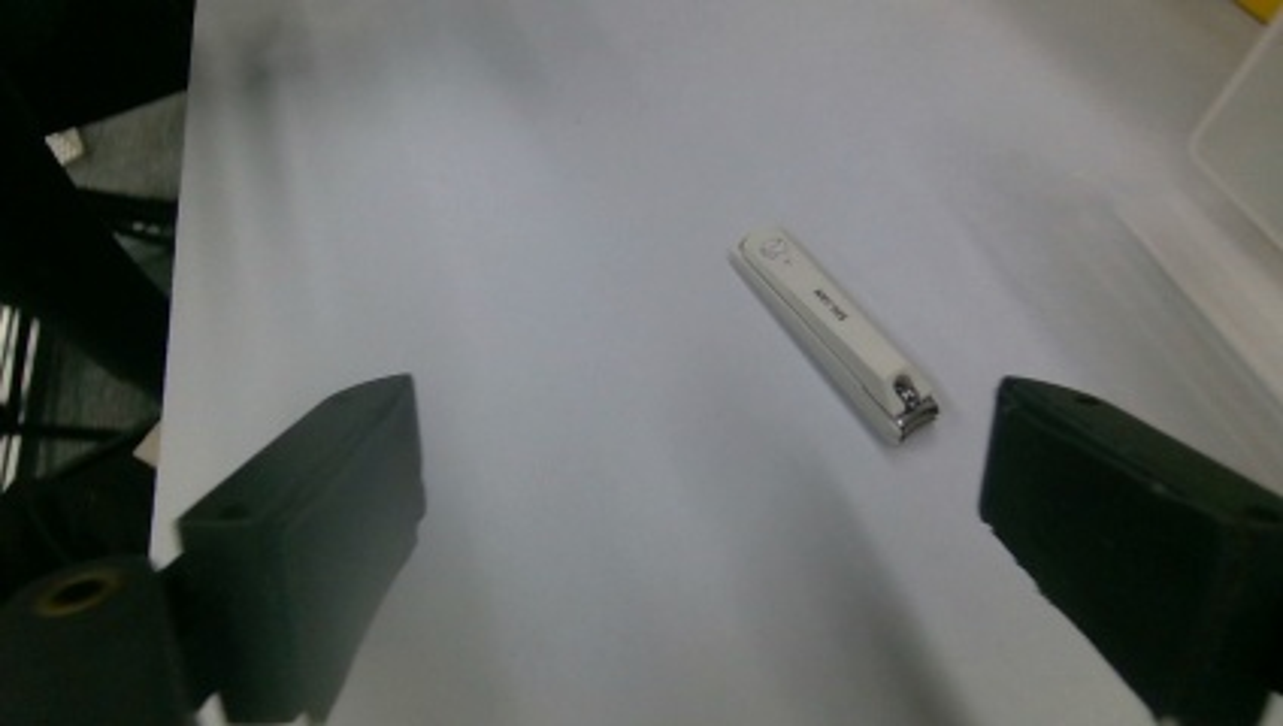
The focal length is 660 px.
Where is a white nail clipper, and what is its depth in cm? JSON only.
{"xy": [879, 382], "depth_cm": 15.2}
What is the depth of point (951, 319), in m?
0.170
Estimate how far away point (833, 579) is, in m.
0.146
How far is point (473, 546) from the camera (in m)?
0.164
